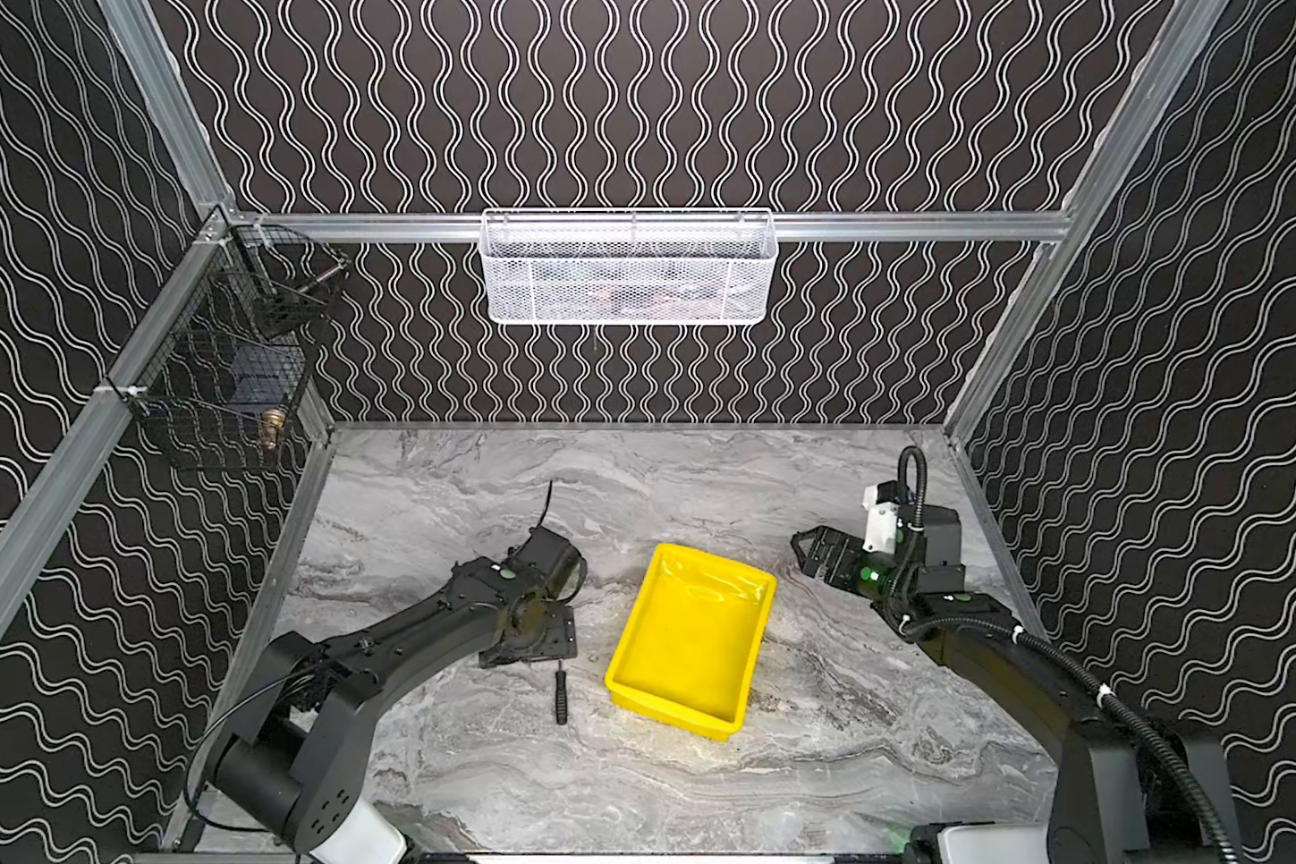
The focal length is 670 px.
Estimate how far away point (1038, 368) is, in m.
1.039
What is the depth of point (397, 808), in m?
0.825
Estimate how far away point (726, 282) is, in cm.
88.8
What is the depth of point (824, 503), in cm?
113.4
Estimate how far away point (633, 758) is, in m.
0.860
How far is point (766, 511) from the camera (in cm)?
111.5
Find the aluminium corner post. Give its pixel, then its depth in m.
(1059, 260), 0.972 m
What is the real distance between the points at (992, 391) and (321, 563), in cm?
116.2
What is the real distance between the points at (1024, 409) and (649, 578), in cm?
67.6
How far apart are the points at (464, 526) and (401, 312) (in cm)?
36.6
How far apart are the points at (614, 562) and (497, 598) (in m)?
0.438
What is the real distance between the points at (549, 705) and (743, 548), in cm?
39.2
